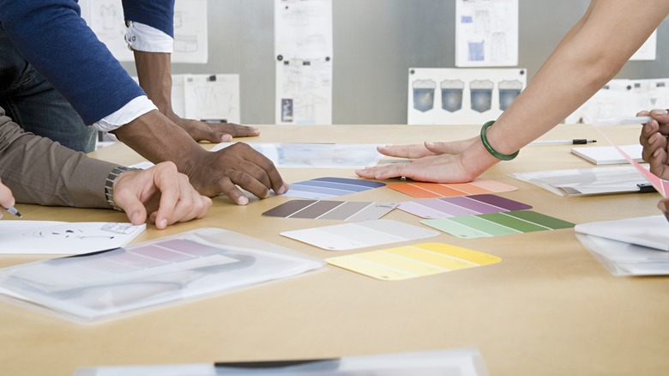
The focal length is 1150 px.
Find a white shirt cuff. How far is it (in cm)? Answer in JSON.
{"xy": [125, 114], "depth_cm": 162.5}
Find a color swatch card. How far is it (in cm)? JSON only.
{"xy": [412, 260], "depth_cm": 128.9}
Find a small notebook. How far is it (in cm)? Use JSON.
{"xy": [608, 154], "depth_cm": 190.8}
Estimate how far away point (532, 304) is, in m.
1.176
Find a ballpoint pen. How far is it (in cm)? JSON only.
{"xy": [563, 142], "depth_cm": 206.5}
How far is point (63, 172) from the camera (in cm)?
157.4
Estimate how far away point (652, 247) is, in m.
1.292
